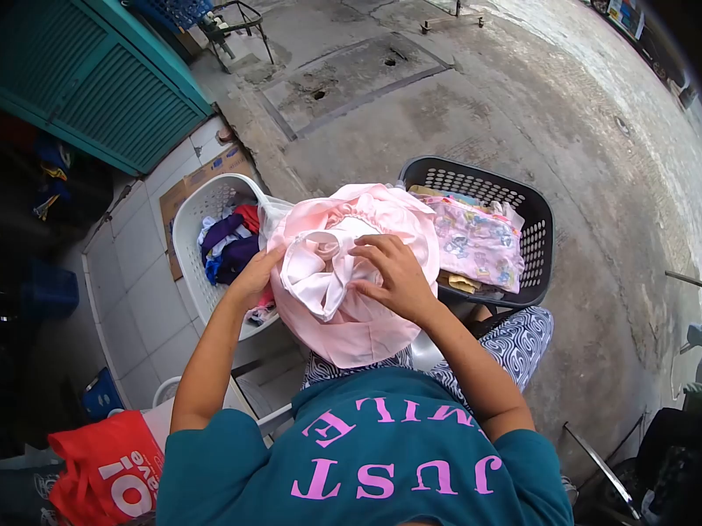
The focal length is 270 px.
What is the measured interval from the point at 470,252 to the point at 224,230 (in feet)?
2.217

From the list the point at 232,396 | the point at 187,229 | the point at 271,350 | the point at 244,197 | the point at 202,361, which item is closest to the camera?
the point at 202,361

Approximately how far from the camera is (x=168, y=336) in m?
1.092

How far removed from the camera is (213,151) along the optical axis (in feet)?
3.850

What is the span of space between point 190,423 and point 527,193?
35.06 inches

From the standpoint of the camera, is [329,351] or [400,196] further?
[400,196]

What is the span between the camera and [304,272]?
1.305ft

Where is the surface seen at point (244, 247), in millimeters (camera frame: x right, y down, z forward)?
(-314, -47, 753)

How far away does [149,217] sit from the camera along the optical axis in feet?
3.874

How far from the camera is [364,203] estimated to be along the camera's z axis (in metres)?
0.497

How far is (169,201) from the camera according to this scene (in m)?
1.165

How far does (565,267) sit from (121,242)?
2.300 meters

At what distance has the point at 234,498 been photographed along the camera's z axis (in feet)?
0.464

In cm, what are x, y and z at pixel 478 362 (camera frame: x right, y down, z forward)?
(17.0, 12.8, 31.0)

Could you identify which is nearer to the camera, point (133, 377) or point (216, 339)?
point (216, 339)

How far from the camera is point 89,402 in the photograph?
78.2 cm

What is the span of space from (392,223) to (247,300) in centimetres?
28.5

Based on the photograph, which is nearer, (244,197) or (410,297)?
(410,297)

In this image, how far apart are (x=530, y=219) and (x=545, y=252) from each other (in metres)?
0.125

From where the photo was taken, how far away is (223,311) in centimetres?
34.8

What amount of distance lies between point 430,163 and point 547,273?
1.356 ft

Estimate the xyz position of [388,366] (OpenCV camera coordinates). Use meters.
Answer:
(0.069, 0.180, 0.446)

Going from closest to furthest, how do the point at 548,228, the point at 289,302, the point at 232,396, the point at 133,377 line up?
the point at 289,302 < the point at 232,396 < the point at 548,228 < the point at 133,377
